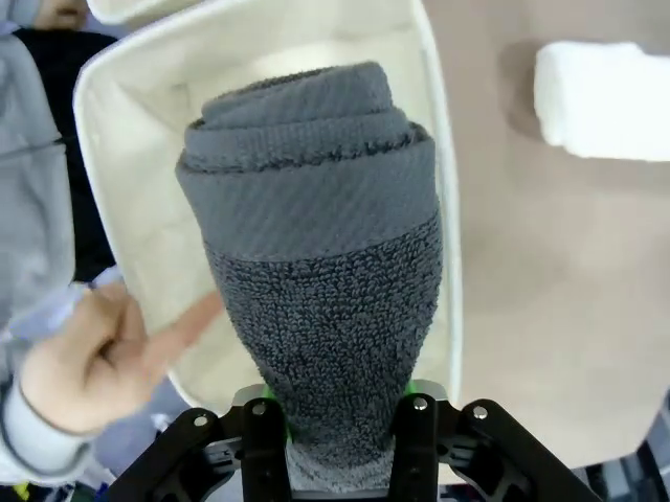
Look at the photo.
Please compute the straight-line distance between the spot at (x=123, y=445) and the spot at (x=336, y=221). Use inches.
125.6in.

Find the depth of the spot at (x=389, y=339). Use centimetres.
9.7cm.

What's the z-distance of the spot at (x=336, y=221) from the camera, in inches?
3.2in.

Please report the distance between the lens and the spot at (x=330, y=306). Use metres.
0.090m.

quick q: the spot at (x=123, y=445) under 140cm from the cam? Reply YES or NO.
NO.

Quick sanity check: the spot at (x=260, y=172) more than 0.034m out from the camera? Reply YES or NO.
YES.

